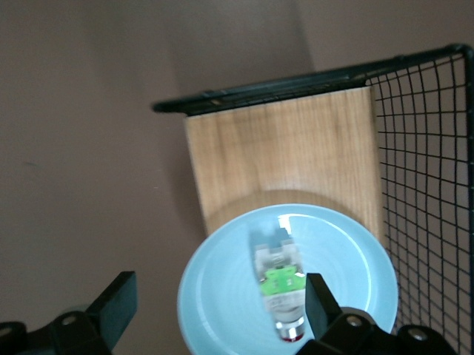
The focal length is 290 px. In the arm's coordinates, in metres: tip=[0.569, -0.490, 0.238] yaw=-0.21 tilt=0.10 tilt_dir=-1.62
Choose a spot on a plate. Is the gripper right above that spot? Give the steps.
Plate: at (224, 318)
Where the gripper would land: (225, 240)
Offset right in the picture ~ -0.004 m
Offset up in the picture ~ -0.078 m
Picture right, in the arm's axes = (cos(yaw), sin(yaw)) = (cos(-0.21), sin(-0.21)) = (0.978, -0.208)
Picture up, in the arm's axes = (-sin(yaw), cos(yaw)) = (0.208, 0.978)
Move = offset right * picture right + offset up * picture up = -0.004 * (0.978, -0.208) + (-0.078) * (0.208, 0.978) = (-0.020, -0.075) m
Target = tip + move = (0.569, -0.490) + (-0.020, -0.075) = (0.549, -0.565) m
Length of the move = sqrt((-0.020)**2 + (-0.075)**2) = 0.078 m
Lined up (within 0.02 m)? 0.078 >= 0.02, so no
